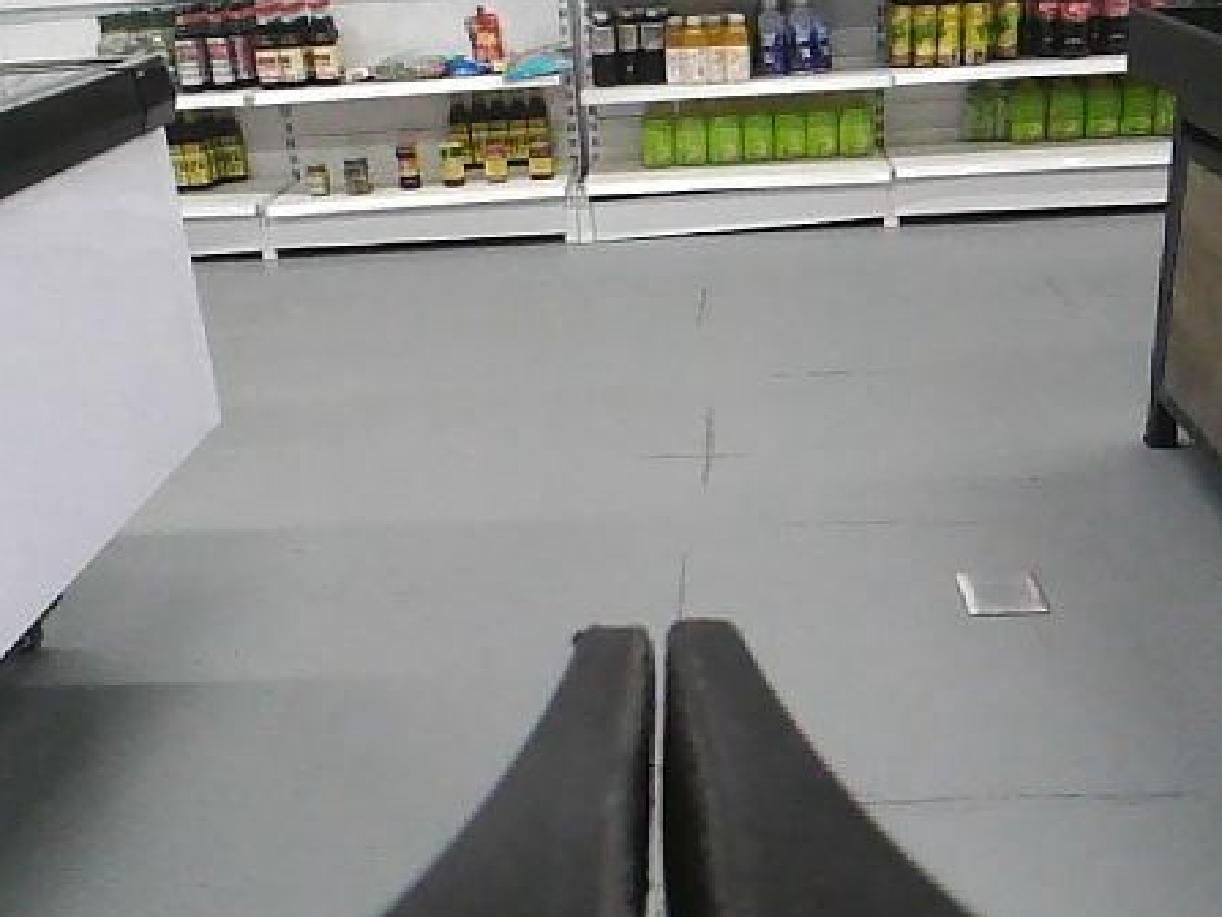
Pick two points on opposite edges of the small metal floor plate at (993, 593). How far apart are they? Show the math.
Physical size ≈ 11.5 cm
Edge pixels: (962, 596), (1041, 591)
Apparent size = √((1041 − 962)² + (596 − 591)²) = 79 px
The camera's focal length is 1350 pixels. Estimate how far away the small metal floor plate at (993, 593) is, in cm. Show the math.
Depth = focal length × physical size / apparent size = 1350 × 11.5 / 79 = 196.5 cm
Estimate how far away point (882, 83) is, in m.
3.84
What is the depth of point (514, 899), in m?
0.07
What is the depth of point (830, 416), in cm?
264.0
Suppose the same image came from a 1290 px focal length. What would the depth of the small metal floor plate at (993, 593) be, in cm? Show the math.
Depth = focal length × physical size / apparent size = 1290 × 11.5 / 79 = 187.8 cm
